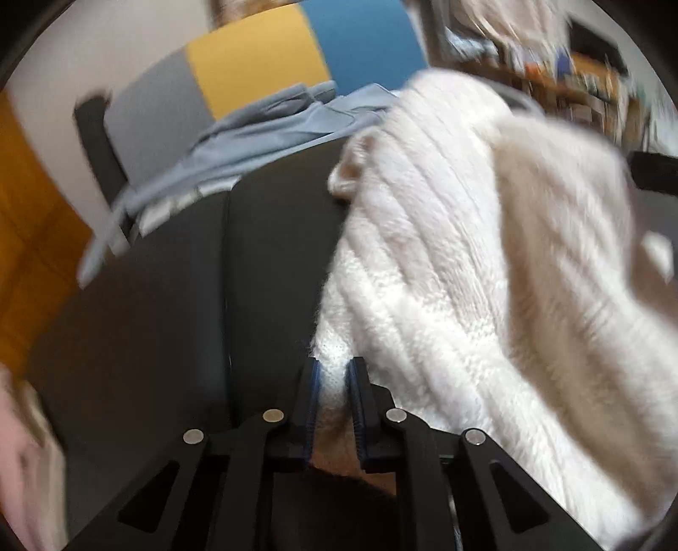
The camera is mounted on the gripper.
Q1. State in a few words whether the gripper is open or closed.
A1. Slightly open

Q2. Give me the depth of the spot at pixel (166, 263).
A2. 0.233m

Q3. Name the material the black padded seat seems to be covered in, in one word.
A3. Leather

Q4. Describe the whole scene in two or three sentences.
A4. A black gripper points toward a black padded seat with a cream ribbed knit item draped over it. A pale blue garment lies along the top of the seat, in front of a panel with grey, yellow and blue sections. The background is blurry, with a cluttered area at the upper right and an orange-brown surface at the left.

